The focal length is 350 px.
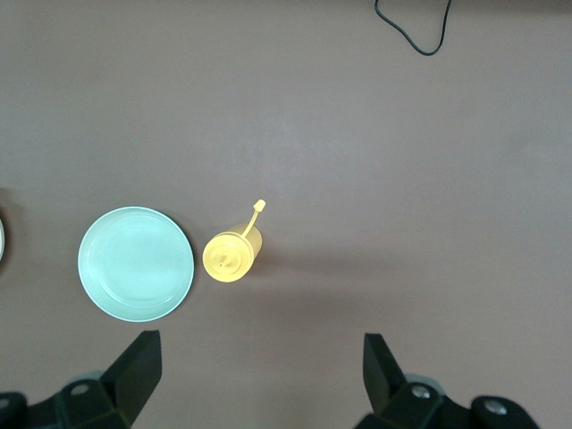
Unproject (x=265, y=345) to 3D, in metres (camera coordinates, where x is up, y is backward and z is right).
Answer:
(-0.231, -0.615, -0.040)

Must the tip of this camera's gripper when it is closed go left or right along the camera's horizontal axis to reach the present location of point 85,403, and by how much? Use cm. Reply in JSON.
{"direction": "left", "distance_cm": 4.8}

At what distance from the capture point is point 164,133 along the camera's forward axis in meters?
0.592

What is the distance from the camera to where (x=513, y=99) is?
0.580 m

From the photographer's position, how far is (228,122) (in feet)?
1.933

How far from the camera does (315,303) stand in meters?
0.608

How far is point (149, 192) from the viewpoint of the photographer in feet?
1.966

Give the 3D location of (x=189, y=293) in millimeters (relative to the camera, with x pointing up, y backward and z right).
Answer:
(-137, -611, -175)

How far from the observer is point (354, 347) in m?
0.613

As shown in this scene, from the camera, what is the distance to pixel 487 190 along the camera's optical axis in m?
0.592

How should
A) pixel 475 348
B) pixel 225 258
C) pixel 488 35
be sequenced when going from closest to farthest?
1. pixel 225 258
2. pixel 488 35
3. pixel 475 348

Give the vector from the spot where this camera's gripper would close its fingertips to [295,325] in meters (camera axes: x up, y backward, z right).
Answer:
(-0.135, -0.448, 0.024)

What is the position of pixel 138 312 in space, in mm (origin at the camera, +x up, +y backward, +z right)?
(-167, -597, -260)

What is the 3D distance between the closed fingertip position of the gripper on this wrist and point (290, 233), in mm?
438

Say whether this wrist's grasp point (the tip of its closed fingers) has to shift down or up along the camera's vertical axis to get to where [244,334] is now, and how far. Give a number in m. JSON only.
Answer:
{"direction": "down", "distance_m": 0.152}

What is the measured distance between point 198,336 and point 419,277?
404mm

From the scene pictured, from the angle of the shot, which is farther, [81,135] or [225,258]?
[81,135]

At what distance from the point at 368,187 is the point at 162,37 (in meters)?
0.432

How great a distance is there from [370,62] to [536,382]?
2.088 ft

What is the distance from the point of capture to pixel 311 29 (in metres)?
0.576

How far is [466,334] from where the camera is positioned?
61.0 centimetres

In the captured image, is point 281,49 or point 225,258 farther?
point 281,49

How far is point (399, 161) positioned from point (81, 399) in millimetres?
570

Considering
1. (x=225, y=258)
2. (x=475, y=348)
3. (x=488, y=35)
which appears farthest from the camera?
(x=475, y=348)

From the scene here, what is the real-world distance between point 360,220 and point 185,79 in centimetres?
38.4

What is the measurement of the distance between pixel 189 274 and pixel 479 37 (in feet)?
2.076
